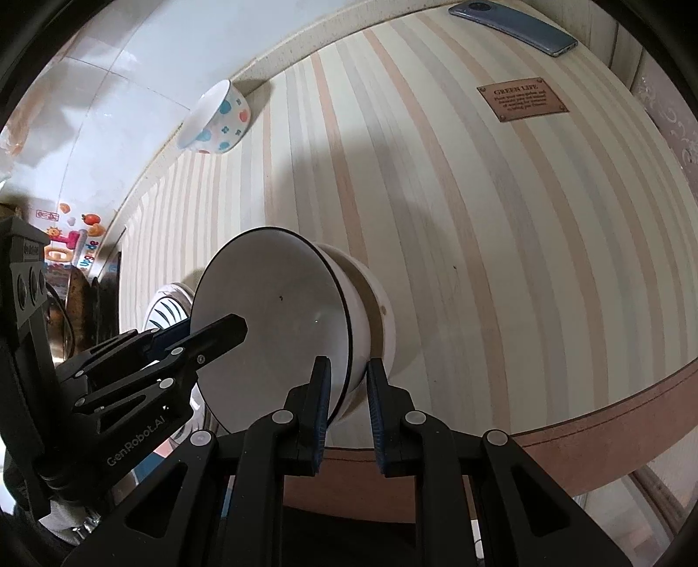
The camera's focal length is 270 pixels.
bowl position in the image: (x=271, y=323)
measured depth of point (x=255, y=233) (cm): 13.2
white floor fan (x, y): not found
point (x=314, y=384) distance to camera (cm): 9.8
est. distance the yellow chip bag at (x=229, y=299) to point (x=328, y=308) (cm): yellow chip bag not found
